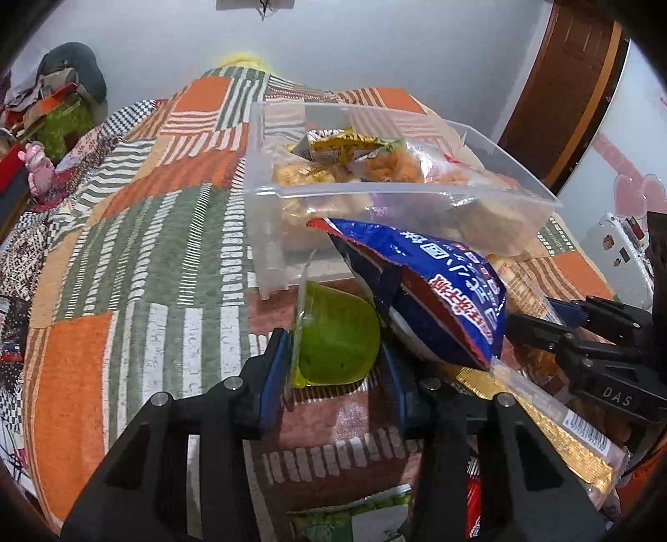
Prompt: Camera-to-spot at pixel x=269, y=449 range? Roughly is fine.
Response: Around 4 in

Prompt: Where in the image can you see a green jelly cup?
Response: x=338, y=338

